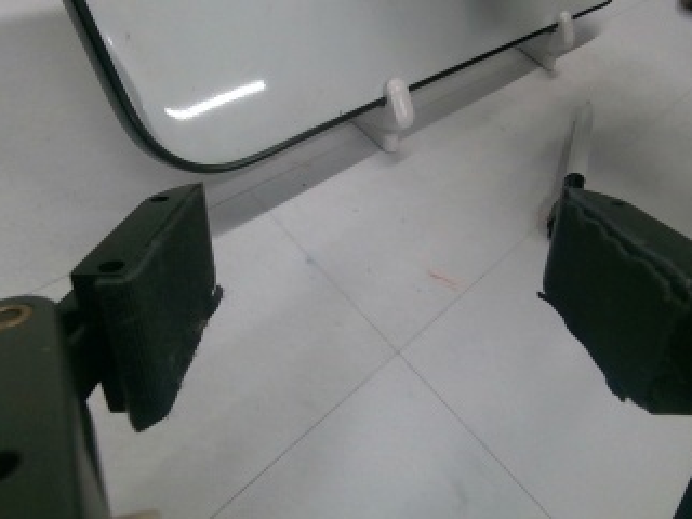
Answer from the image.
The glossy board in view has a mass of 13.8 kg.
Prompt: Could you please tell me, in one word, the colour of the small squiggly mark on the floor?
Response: Orange

Prompt: Is pixel (290, 213) in excess of 8.9 centimeters from the lens? (yes/no)
Response: Yes

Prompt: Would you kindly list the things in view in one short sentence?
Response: In view are two dark gripper fingers, a pale glossy board with small white supports, a slim marker-like object and a light tiled surface.

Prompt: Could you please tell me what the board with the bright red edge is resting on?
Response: The board's edge is actually dark rather than bright red, and it is resting on small white supports.

Prompt: how far away is pixel (94, 197) from the camera in this shot
I need it in cm. A rough figure will do.
Response: Roughly 18 centimeters

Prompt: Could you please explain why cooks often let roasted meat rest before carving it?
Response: Resting helps the meat keep more of its juices when it is carved.

Prompt: Depth to the black-capped marker at (576, 139), please. I need it in cm. A rough figure will do.
Response: Roughly 27 centimeters

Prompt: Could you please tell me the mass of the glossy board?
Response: 13.8 kg

